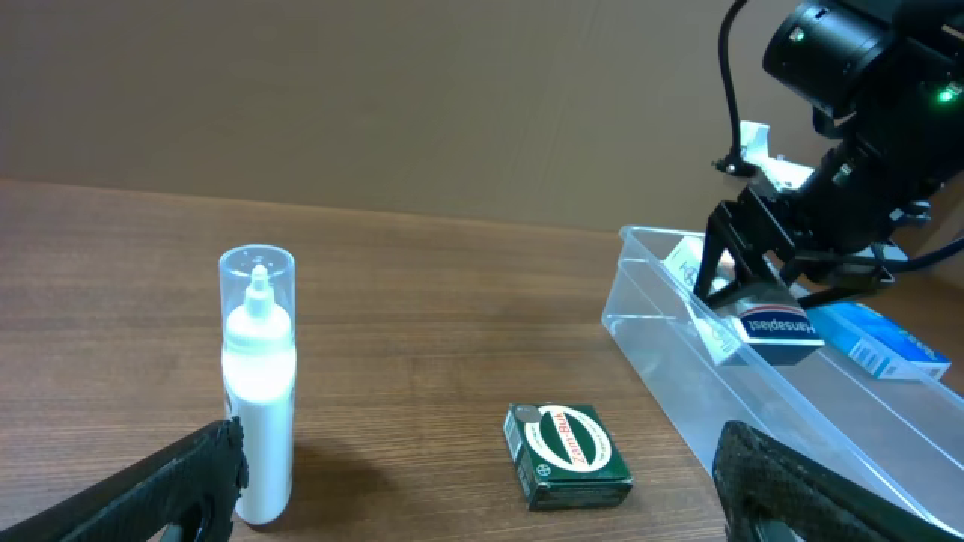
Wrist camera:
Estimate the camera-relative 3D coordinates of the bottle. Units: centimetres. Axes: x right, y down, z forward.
(-9.2, 3.4, 19.9)
